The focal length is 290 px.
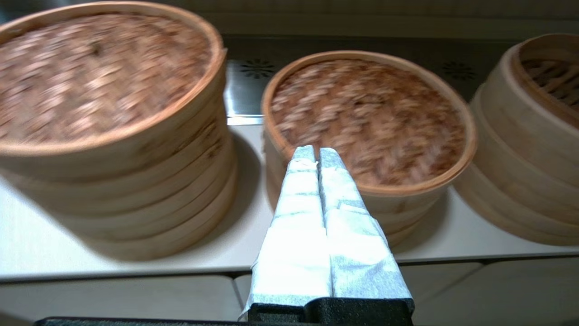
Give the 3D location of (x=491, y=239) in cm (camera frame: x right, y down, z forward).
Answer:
(30.4, 10.8, 44.1)

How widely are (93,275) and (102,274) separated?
0.042ft

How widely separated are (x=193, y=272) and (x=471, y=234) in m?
0.42

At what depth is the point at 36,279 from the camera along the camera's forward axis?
398 millimetres

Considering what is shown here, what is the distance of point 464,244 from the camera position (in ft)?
1.44

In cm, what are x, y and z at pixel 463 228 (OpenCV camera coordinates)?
(26.8, 9.3, 45.3)

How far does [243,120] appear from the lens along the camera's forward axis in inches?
23.08

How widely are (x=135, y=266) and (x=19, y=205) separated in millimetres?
233

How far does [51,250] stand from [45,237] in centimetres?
2.7

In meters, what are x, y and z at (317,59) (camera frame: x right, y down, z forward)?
(0.038, -0.156, 0.422)

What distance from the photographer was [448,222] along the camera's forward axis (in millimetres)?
459

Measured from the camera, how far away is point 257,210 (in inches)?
18.06

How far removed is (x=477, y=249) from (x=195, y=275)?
41.2cm

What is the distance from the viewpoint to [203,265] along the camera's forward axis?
1.332 ft

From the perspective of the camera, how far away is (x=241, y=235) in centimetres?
43.3

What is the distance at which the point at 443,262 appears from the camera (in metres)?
0.43

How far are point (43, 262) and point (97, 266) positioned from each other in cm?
7.8

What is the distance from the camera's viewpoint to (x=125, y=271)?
399mm
